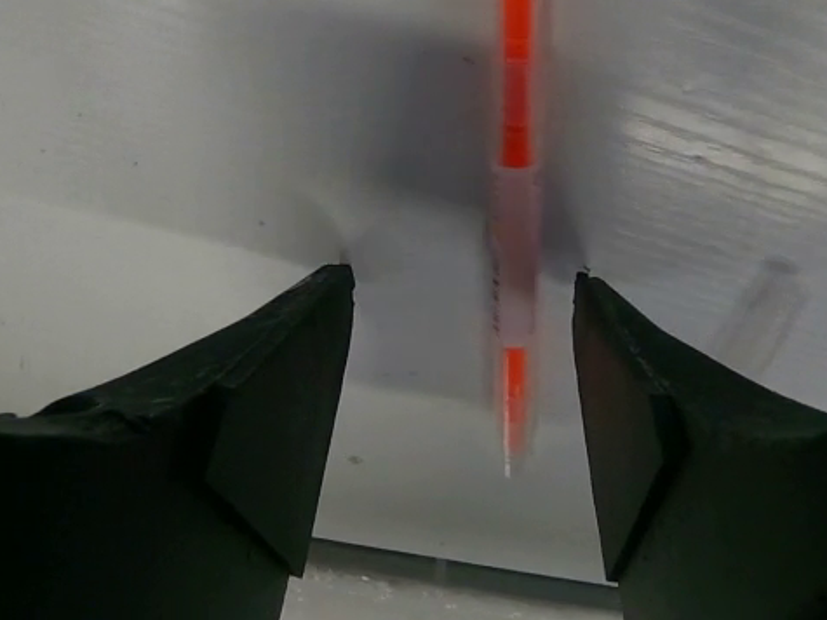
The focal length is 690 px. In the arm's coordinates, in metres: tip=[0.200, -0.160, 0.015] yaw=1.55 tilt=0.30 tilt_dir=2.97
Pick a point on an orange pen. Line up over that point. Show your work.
Orange pen: pixel (516, 187)
Spot straight below the gripper: (457, 269)
Error right in the image: about 0.013 m
Error up in the image: about 0.022 m
Image right, in the arm's axes = (cos(yaw), sin(yaw)) = (cos(1.55), sin(1.55)) = (0.021, 1.000)
Image up, in the arm's axes = (-sin(yaw), cos(yaw)) = (-1.000, 0.021)
Move = error right * image right + error up * image up = 0.013 * (0.021, 1.000) + 0.022 * (-1.000, 0.021) = (-0.022, 0.013) m
Goal = tip + move = (0.200, -0.160) + (-0.022, 0.013) = (0.178, -0.147) m
Length of the move = sqrt((-0.022)^2 + 0.013^2) = 0.026 m
Lined up already (within 0.02 m)? 0.026 >= 0.02, so no
